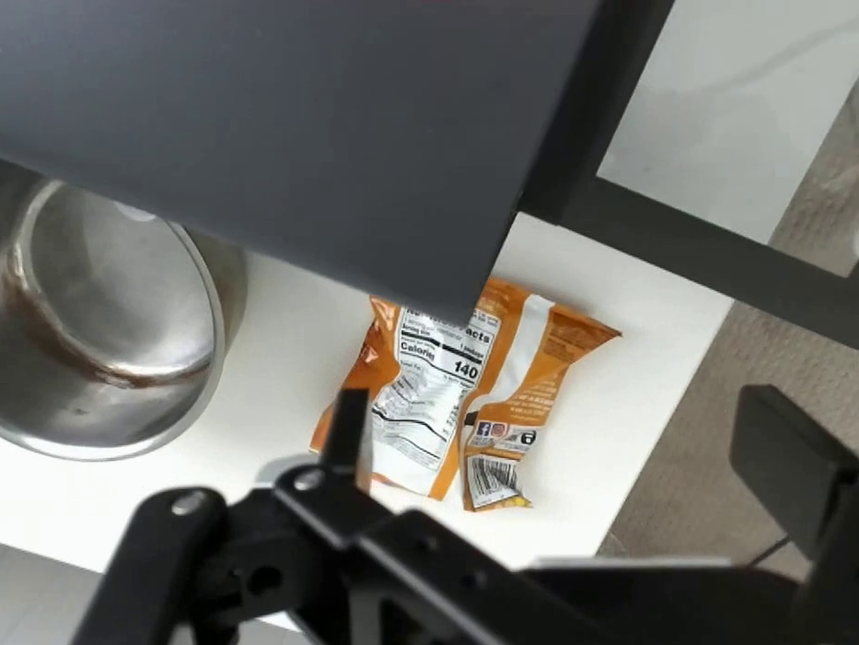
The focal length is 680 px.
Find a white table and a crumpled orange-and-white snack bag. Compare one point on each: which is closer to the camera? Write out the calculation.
White table: pixel (283, 369), depth ≈ 39.6 cm
Crumpled orange-and-white snack bag: pixel (450, 397), depth ≈ 34.4 cm
Comparison: 34.4 < 39.6
Answer: crumpled orange-and-white snack bag
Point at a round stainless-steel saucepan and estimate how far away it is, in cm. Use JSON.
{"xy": [44, 386], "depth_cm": 36.6}
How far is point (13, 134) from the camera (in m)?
0.151
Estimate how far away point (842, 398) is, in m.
1.205
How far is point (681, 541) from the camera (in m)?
1.353
